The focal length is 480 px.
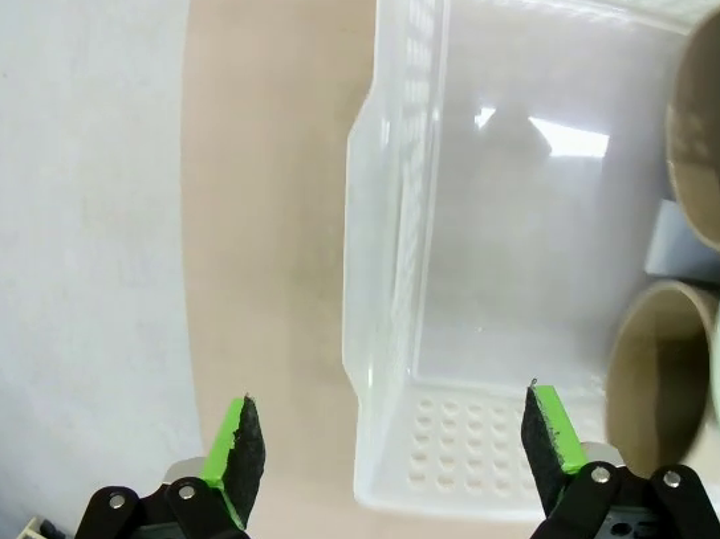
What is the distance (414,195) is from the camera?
0.648 ft

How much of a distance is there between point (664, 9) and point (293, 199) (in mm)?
181

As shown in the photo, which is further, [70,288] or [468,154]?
[70,288]

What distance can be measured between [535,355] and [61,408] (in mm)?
1947

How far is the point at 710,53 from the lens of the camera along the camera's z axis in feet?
0.442

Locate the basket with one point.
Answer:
[391, 217]

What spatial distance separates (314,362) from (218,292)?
0.061 metres

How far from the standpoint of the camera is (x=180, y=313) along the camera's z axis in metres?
1.282

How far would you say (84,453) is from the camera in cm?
168.5

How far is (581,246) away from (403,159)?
86mm

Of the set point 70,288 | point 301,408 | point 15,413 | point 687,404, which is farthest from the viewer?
point 15,413

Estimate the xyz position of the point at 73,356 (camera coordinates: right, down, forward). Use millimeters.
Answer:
(-1008, 302, 1460)

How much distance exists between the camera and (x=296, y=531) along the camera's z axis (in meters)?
0.305

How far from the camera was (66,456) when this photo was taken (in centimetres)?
173.3

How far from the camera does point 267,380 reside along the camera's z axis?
0.830 ft

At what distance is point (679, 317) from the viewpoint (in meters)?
0.180

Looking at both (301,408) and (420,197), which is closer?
(420,197)

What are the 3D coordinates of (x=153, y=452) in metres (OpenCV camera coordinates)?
(-0.763, 0.665, 1.561)
